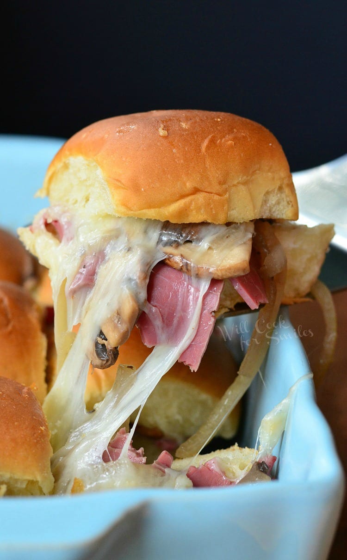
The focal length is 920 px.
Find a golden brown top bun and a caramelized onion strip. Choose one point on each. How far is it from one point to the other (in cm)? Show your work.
Golden brown top bun: pixel (175, 168), depth ≈ 22.7 cm
Caramelized onion strip: pixel (255, 346), depth ≈ 24.7 cm
Gap across the image ≈ 5.0 cm
Depth gap = 24.7 - 22.7 = 2.0 cm
Straight-line distance = sqrt(gap across the image^2 + depth gap^2) = sqrt(5.0^2 + 2.0^2) = 5.4 cm
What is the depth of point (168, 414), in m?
0.257
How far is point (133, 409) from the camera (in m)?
0.231
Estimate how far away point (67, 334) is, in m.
0.242
